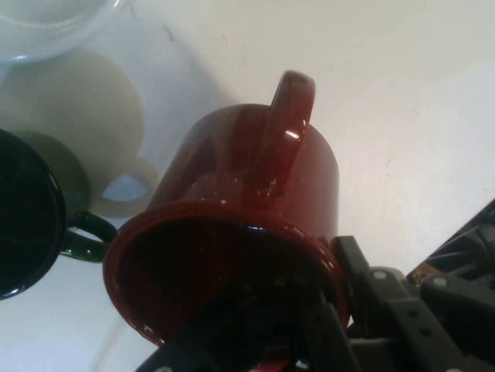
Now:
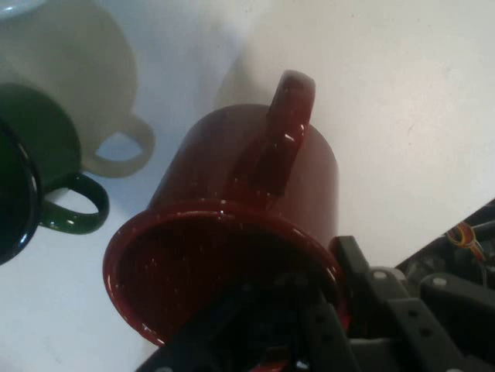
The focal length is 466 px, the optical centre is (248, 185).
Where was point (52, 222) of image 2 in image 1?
[70, 250]
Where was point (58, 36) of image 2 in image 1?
[73, 89]
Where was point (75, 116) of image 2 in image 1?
[85, 161]
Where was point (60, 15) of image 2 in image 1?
[76, 70]
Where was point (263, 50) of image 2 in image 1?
[256, 97]
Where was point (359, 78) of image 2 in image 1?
[340, 119]
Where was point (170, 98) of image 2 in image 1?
[174, 141]
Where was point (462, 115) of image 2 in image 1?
[431, 149]
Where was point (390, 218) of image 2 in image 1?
[377, 245]
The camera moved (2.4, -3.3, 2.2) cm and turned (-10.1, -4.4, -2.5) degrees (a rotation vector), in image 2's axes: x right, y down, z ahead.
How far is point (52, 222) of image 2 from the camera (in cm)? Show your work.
Same point in image 1: (70, 250)
Lens distortion: small
With the camera's turn undone = (70, 250) rotated by (10.1, 4.4, 2.5) degrees = (110, 160)
Parallax in y = 160 - 222 = -62 px
Pixels from centre = 160 - 185 = -25 px
Depth = (focal length * move down - pixels from centre * move ahead) / parallax = (466 * (-3.3) - (-25) * 2.2) / (-62) = (-1537.8 - (-55)) / (-62) = -1482.8 / (-62) = 23.9 cm
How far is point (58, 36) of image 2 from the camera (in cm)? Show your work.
Same point in image 1: (73, 89)
Lens distortion: small
With the camera's turn undone = (73, 89) rotated by (10.1, 4.4, 2.5) degrees = (111, -4)
Parallax in x = 111 - 58 = 53 px
Pixels from centre = 111 - 248 = -137 px
Depth = (focal length * move right - pixels from centre * move ahead) / parallax = (466 * 2.4 - (-137) * 2.2) / 53 = (1118.4 - (-301.4)) / 53 = 1419.8 / 53 = 26.8 cm
